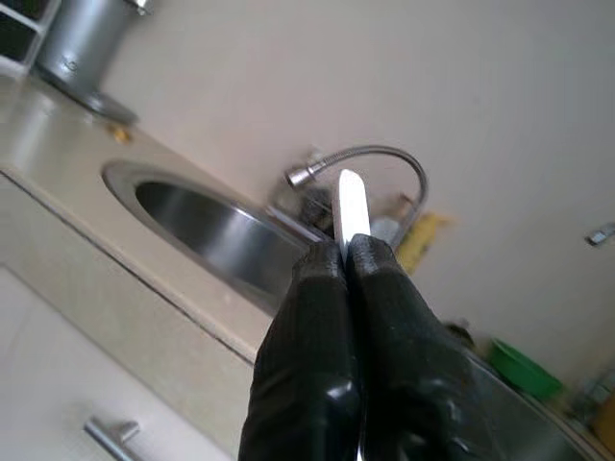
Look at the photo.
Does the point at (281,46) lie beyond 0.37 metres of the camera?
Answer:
Yes.
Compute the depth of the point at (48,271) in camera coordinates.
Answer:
Around 32.0 centimetres.
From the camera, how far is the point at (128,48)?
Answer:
Around 95.3 centimetres.
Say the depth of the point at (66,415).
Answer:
Around 31.9 centimetres.
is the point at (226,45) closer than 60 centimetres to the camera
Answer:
No.
